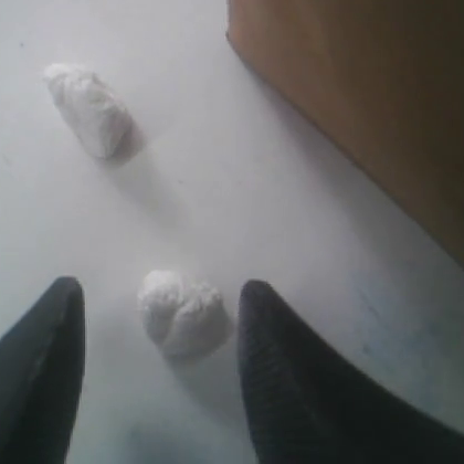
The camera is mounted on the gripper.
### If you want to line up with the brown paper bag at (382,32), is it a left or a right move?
Right

